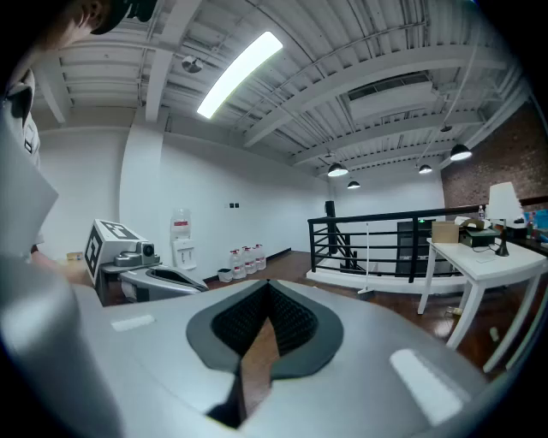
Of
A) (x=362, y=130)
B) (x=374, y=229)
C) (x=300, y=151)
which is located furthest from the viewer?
(x=374, y=229)

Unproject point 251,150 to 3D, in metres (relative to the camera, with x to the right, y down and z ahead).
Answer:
(-0.476, -1.560, 2.885)

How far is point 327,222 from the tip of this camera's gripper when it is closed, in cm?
190.8

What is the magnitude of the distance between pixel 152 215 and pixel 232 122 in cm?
218.8

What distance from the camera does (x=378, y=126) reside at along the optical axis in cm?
219.1

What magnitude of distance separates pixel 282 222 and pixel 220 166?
2.126 meters

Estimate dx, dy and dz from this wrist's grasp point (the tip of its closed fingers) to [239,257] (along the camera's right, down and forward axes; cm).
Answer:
(-59.8, 72.4, 224.6)

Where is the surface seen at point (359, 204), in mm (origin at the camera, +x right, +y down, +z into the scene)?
(4375, -561, 5711)

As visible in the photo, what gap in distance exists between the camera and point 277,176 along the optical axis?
3.531 m

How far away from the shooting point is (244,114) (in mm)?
1995

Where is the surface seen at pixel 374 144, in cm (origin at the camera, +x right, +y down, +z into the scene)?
(327.9, -228.9, 314.6)

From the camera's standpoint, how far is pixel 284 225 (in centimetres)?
365.1

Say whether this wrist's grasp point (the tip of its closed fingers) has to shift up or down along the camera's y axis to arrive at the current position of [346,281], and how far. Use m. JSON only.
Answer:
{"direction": "down", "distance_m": 0.891}

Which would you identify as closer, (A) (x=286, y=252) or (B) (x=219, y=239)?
(B) (x=219, y=239)

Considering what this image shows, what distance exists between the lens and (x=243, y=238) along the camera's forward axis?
2672 mm

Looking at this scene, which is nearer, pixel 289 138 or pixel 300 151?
pixel 289 138

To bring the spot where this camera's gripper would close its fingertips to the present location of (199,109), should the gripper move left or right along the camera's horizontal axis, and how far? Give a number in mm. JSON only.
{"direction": "left", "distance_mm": 841}

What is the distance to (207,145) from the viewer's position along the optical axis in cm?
213.8

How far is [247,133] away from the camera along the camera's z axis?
2.531 m

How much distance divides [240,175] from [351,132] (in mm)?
3015

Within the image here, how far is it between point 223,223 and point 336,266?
2524 millimetres

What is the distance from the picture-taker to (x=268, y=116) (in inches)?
81.07

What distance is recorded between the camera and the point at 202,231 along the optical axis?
2075 millimetres

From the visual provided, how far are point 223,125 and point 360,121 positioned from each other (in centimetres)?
283.1

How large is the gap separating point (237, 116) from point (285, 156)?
207.7 cm

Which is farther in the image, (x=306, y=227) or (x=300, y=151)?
(x=306, y=227)

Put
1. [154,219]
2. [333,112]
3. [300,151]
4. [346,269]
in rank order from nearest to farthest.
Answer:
[154,219]
[346,269]
[333,112]
[300,151]
